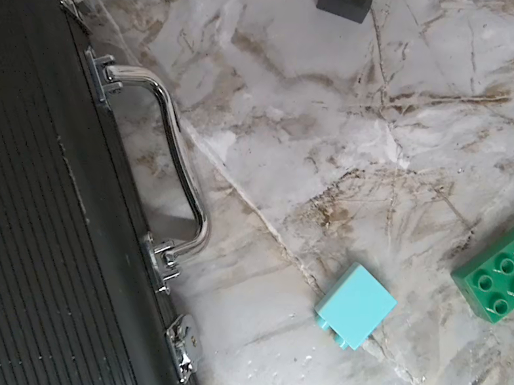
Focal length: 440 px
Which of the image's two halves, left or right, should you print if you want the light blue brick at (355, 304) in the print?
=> right
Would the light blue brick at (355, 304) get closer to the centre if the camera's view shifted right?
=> yes
